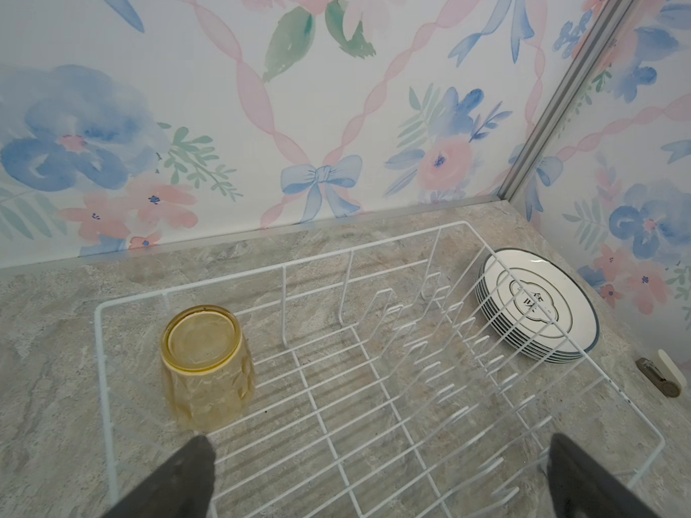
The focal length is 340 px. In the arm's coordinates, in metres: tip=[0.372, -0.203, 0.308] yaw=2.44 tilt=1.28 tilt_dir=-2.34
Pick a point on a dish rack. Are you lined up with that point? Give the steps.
Dish rack: pixel (386, 446)
Where the gripper would land if lowered straight down: below the picture
Error right in the picture ≈ 0.085 m
Error up in the picture ≈ 0.109 m
Picture right, in the arm's axes = (cos(yaw), sin(yaw)) = (cos(2.44), sin(2.44)) = (-0.764, 0.645)
Picture up, in the arm's axes = (-sin(yaw), cos(yaw)) = (-0.645, -0.764)
Move = error right × picture right + error up × picture up = 0.085 × (-0.764, 0.645) + 0.109 × (-0.645, -0.764) = (-0.135, -0.028) m
New position = tip + move = (0.372, -0.203) + (-0.135, -0.028) = (0.237, -0.231) m
Distance to move = √((-0.135)² + (-0.028)²) = 0.138 m
Lined up (within 0.02 m)? 0.138 ≥ 0.02, so no
